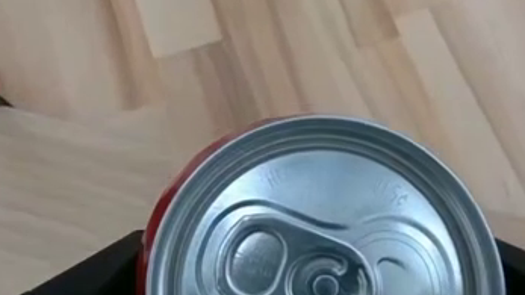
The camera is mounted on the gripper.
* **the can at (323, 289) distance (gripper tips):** 1.2 in.
